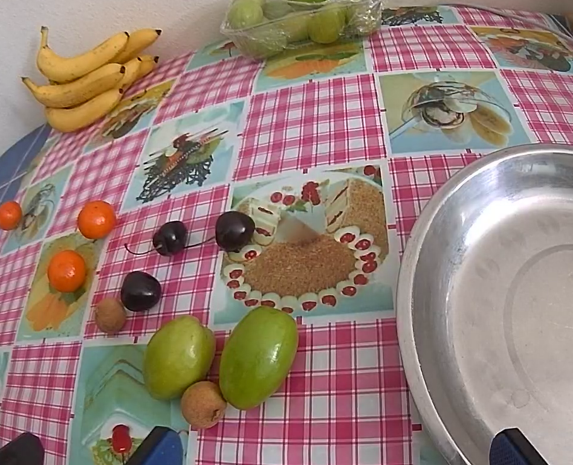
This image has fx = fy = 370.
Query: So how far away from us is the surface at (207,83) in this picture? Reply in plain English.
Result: The camera depth at the surface at (207,83) is 424mm.
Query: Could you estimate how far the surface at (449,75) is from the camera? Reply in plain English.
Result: Relative to the camera, the surface at (449,75) sits at a depth of 310mm.
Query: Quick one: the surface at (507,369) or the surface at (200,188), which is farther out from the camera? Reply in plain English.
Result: Of the surface at (200,188) and the surface at (507,369), the one farther from the camera is the surface at (200,188).
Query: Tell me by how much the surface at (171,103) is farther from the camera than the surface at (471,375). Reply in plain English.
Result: From the viewpoint, the surface at (171,103) is farther than the surface at (471,375) by approximately 255mm.
